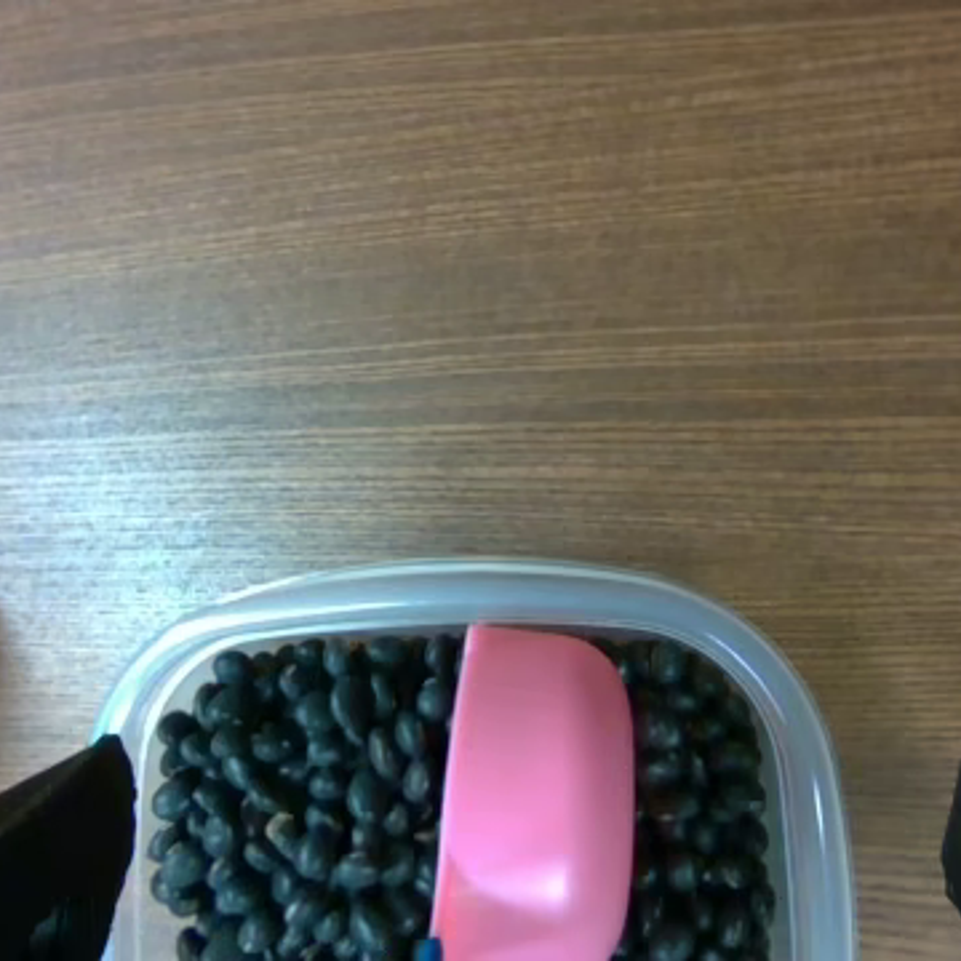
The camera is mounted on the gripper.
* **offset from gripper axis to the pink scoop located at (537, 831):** left 0.1 in / down 2.0 in
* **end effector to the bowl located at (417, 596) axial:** 3.2 in
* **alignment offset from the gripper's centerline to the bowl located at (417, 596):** left 1.1 in / down 1.0 in
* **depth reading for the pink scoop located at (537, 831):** 6.0 in
